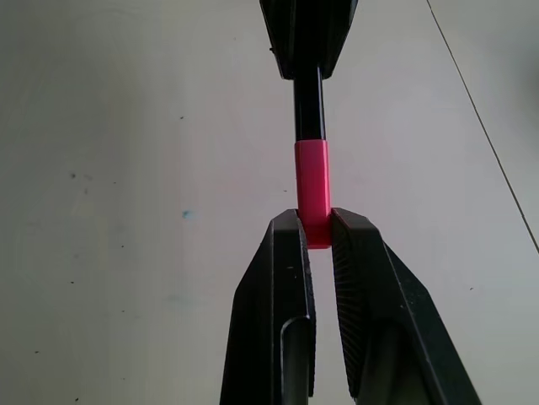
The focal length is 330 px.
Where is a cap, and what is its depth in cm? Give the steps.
Pixel: (312, 190)
Endpoints: (311, 139), (316, 248)
Size in pixels = √((316 − 311)² + (248 − 139)²) = 109 px
Real size ≈ 3.3 cm
Distance from the camera = focal length × real size ÷ size in pixels = 330 × 3.3 ÷ 109 = 10.0 cm
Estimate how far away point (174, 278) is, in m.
0.167
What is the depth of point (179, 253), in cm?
17.3
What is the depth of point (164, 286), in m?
0.165
